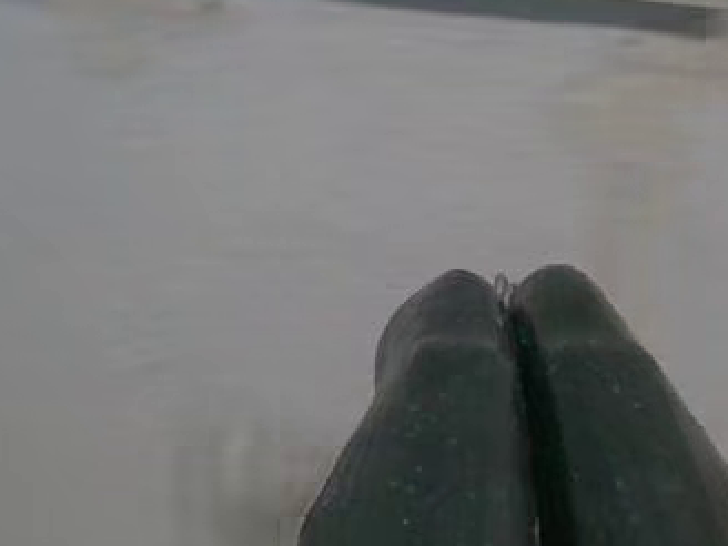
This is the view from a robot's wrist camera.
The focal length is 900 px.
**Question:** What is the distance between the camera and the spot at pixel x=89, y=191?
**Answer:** 44.5 cm.

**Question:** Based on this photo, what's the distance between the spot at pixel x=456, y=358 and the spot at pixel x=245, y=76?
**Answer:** 33.9 cm.

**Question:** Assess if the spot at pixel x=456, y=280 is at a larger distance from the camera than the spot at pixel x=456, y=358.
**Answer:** Yes.

